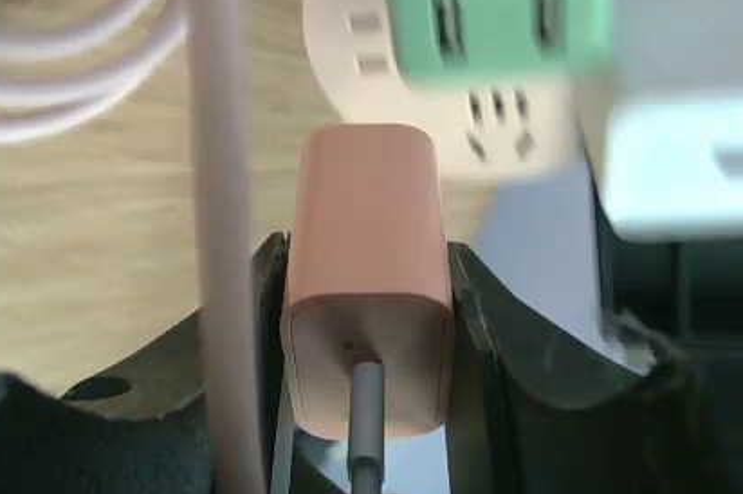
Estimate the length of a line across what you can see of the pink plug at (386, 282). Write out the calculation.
Real size ≈ 2.5 cm
Edge pixels: (287, 282), (449, 282)
Apparent size = 449 − 287 = 162 px
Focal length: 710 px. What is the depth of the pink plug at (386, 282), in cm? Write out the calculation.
Depth = focal length × real size ÷ apparent size = 710 × 2.5 ÷ 162 = 11.0 cm
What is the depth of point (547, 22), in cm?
12.9
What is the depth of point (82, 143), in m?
0.238
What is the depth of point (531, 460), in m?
0.057
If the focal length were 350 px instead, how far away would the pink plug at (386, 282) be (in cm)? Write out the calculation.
Depth = focal length × real size ÷ apparent size = 350 × 2.5 ÷ 162 = 5.4 cm
